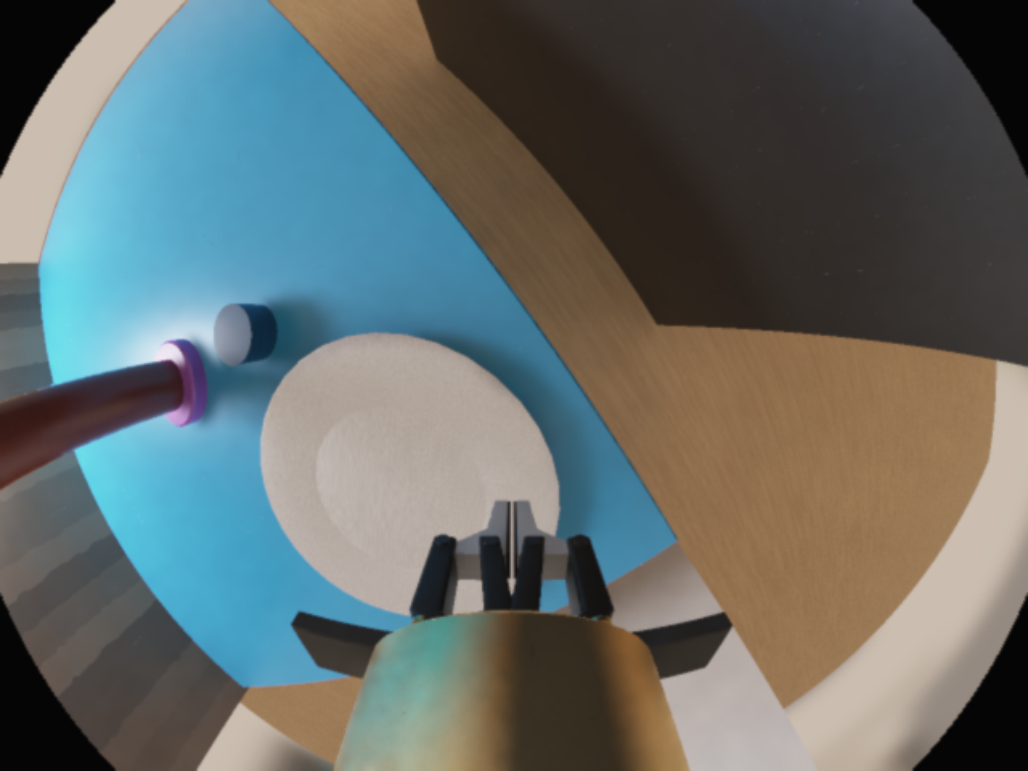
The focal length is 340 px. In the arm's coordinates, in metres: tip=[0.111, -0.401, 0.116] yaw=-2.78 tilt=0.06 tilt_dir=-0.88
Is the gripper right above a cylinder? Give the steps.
Cylinder: pixel (244, 333)
Where the gripper would land: (515, 433)
Gap right in the picture ≈ -0.203 m
Gap up in the picture ≈ 0.075 m
Picture right, in the arm's axes = (cos(yaw), sin(yaw)) = (cos(-2.78), sin(-2.78)) = (-0.935, -0.354)
Picture up, in the arm's axes = (-sin(yaw), cos(yaw)) = (0.354, -0.935)
Move = gap right · picture right + gap up · picture up = -0.203 · (-0.935, -0.354) + 0.075 · (0.354, -0.935) = (0.216, 0.002) m
New position = tip + move = (0.111, -0.401) + (0.216, 0.002) = (0.327, -0.399) m
Distance to move = √(0.216² + 0.002²) = 0.216 m
Lined up (within 0.02 m)? 0.216 ≥ 0.02, so no
